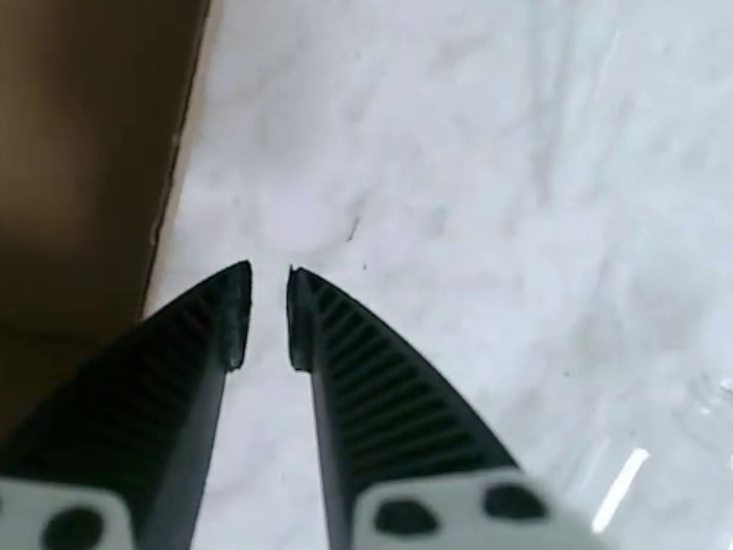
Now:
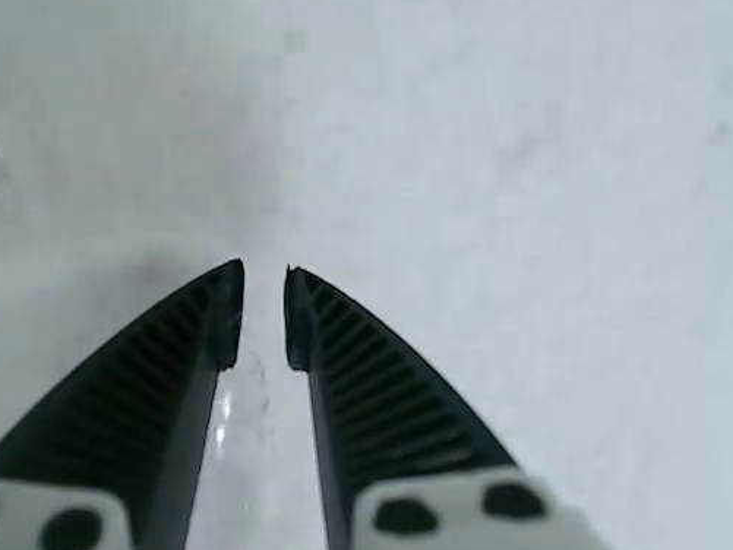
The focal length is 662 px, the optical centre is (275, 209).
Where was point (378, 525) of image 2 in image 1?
on the gripper
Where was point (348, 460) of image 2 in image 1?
on the gripper
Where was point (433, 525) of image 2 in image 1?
on the gripper
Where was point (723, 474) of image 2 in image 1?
out of view
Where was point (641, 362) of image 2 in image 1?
out of view
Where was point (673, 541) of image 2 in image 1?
out of view
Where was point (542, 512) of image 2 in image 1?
on the gripper
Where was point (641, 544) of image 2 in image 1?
out of view
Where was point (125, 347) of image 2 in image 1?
on the gripper
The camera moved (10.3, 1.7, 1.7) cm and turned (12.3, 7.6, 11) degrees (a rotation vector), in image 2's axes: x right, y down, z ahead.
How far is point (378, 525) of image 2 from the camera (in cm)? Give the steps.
Match in image 1: it moves with the camera, so can't triangulate
Estimated depth: about 7.4 cm
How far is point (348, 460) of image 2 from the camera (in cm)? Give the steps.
Match in image 1: it moves with the camera, so can't triangulate
Estimated depth: about 8.9 cm
